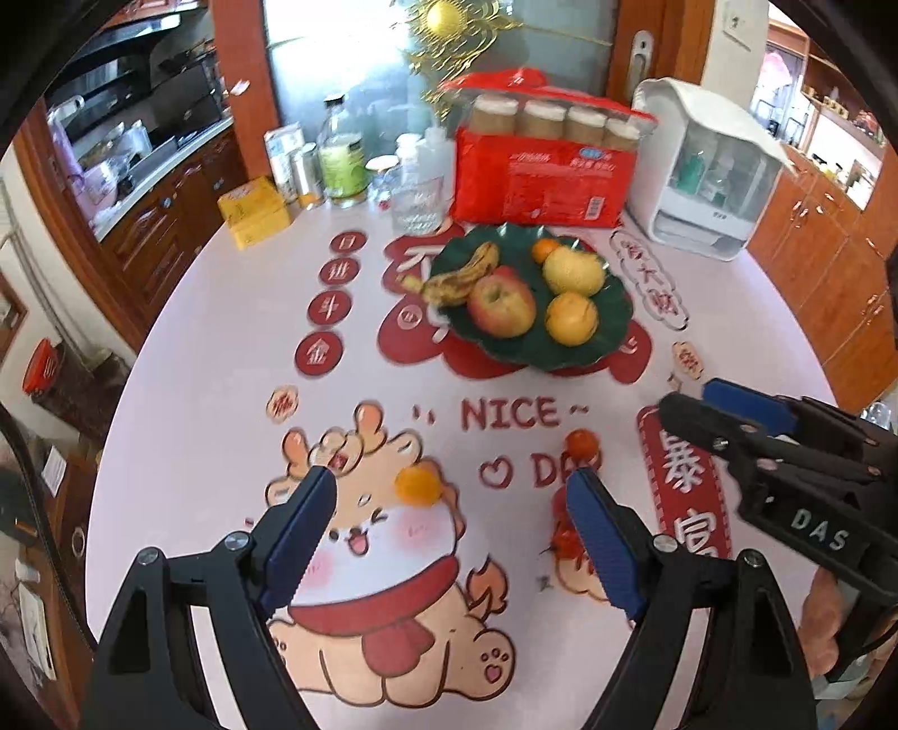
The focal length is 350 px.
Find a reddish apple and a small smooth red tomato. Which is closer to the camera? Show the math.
Reddish apple: at (500, 302), depth ≈ 31.1 cm
Small smooth red tomato: at (581, 442), depth ≈ 27.5 cm
Depths: 27.5 < 31.1
Closer: small smooth red tomato
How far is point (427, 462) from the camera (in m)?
0.286
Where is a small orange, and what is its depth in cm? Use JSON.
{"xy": [544, 247], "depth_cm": 39.4}
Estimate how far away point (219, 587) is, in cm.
5.5
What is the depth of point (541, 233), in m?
0.432
